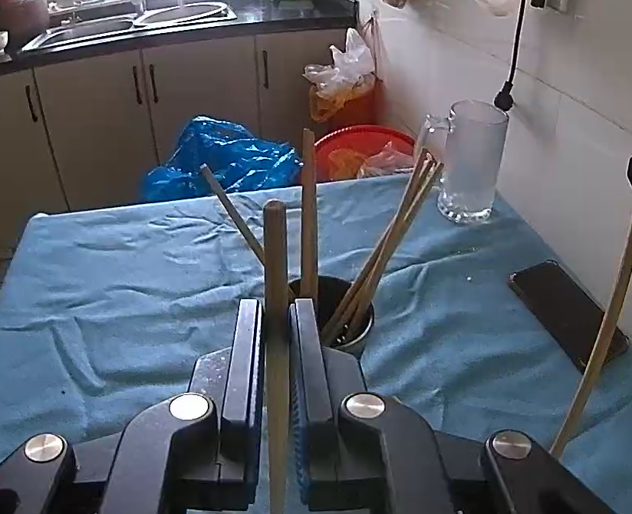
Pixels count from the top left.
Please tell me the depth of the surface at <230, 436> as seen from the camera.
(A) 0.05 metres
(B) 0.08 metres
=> (B) 0.08 metres
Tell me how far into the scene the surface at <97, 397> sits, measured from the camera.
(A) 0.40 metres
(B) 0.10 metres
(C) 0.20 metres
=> (A) 0.40 metres
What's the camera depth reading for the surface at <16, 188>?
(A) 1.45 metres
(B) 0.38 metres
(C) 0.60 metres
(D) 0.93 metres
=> (A) 1.45 metres
